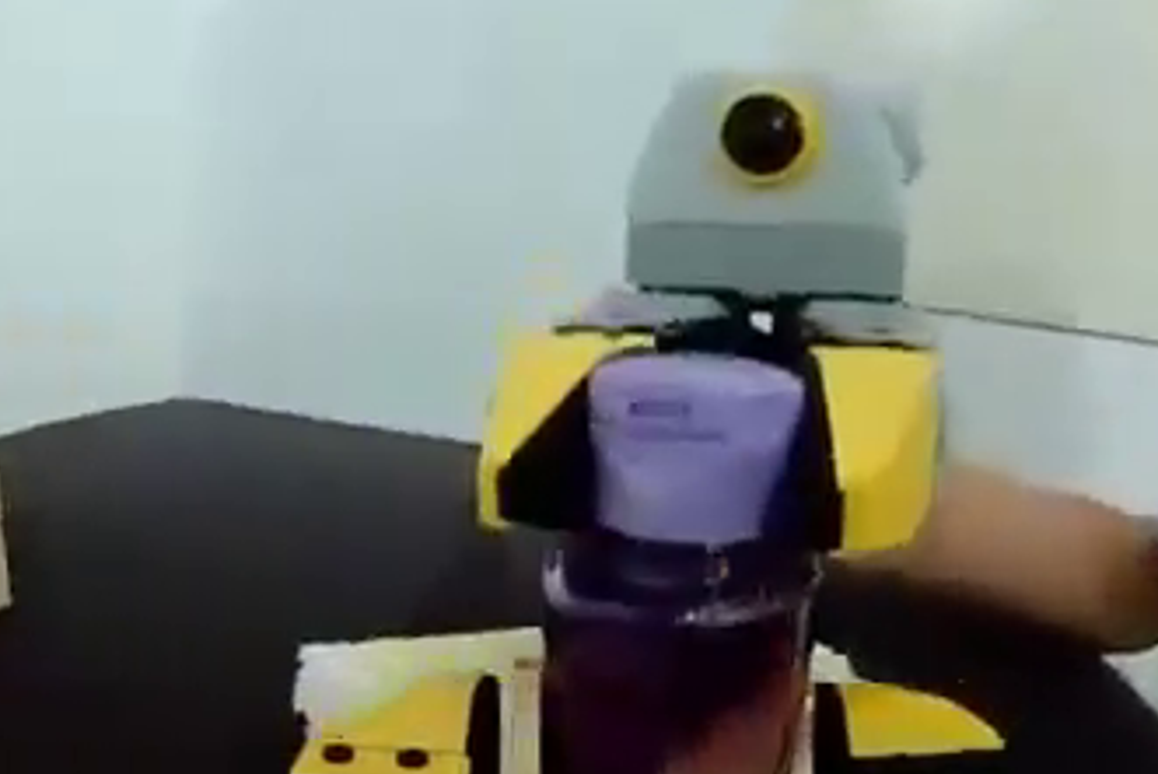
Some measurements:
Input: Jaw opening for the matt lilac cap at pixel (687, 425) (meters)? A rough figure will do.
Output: 0.02 meters
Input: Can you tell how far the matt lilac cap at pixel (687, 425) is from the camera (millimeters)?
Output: 80 millimeters
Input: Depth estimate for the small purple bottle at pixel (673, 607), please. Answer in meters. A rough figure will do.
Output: 0.08 meters
